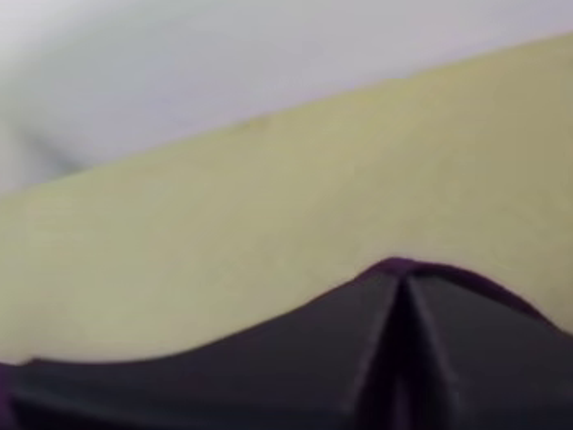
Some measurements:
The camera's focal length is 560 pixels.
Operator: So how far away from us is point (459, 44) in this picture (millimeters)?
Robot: ~487 millimeters.
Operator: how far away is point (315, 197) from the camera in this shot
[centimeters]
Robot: ~41.5 centimeters.
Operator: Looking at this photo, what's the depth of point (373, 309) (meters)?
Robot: ~0.077 meters.
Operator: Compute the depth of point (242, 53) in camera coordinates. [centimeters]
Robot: ~56.8 centimeters.
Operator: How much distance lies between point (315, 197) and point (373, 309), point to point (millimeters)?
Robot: ~339 millimeters.
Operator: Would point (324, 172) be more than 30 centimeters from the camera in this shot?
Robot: Yep.
